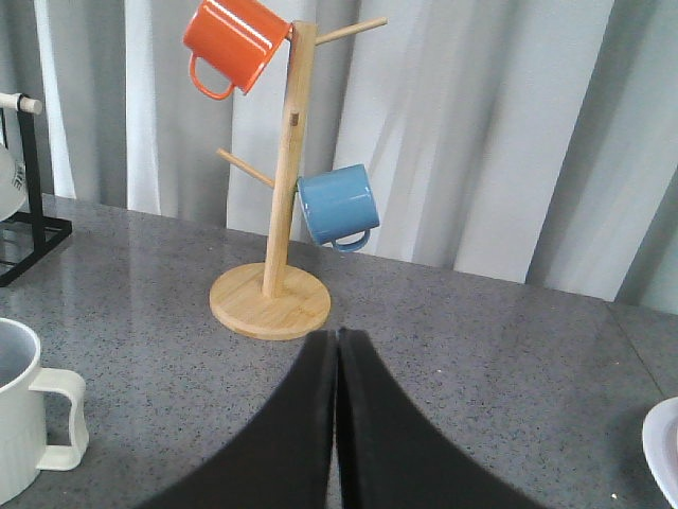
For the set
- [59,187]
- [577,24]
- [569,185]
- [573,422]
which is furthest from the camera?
[59,187]

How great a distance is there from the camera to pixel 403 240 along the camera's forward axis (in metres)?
0.695

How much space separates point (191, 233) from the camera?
2.216 ft

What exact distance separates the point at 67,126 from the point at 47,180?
97 mm

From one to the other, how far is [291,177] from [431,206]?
0.793 ft

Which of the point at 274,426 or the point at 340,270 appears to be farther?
the point at 340,270

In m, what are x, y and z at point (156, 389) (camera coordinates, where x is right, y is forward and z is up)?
(-0.156, 0.438, -0.122)

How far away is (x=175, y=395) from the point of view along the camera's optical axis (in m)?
0.436

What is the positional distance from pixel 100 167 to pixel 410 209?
42.7cm

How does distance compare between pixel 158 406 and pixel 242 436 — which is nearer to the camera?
pixel 242 436

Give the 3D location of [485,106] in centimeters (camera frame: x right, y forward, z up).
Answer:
(16.9, 61.6, 16.2)

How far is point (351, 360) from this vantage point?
9.7 centimetres

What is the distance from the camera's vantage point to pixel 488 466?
1.390ft

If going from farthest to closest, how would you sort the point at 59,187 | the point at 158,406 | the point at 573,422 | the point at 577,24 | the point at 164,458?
the point at 59,187 > the point at 577,24 > the point at 573,422 > the point at 158,406 > the point at 164,458

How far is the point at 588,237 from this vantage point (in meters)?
0.661

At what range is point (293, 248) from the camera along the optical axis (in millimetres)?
681

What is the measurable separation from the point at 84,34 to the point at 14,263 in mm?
290

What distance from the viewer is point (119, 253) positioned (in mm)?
607

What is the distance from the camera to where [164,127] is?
0.659 m

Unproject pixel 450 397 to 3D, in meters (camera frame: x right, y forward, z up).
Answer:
(0.101, 0.486, -0.143)

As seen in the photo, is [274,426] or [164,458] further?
[164,458]

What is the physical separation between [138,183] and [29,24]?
23.0cm

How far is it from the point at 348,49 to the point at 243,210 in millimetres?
252
